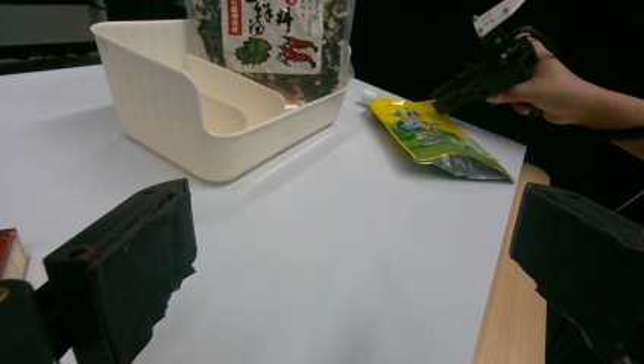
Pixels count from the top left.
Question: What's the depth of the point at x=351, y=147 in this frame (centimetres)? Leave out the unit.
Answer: 37

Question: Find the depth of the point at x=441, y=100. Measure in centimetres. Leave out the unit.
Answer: 48

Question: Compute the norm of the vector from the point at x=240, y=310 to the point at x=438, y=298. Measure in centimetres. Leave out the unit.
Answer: 13

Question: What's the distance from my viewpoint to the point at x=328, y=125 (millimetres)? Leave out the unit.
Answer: 410

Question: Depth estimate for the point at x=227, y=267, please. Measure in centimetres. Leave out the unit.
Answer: 21

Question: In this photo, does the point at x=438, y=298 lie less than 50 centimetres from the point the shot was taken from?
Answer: Yes

